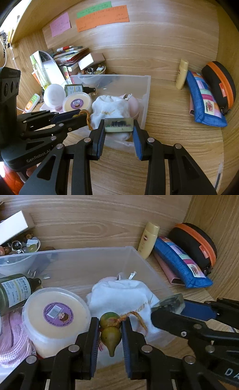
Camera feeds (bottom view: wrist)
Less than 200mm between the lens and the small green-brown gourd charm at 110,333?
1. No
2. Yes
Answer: 2
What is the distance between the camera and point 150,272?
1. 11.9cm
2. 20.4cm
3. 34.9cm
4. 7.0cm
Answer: 2
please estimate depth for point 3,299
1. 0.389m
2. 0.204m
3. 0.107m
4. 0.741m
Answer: 3
